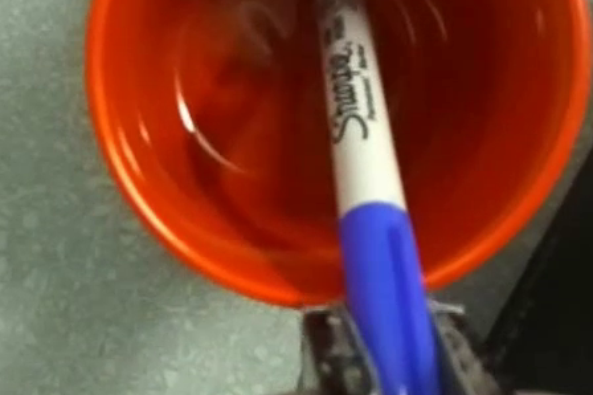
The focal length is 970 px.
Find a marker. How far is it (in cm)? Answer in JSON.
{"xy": [377, 241], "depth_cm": 16.6}
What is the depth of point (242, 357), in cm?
27.2
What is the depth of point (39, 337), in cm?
27.0
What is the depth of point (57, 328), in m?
0.270
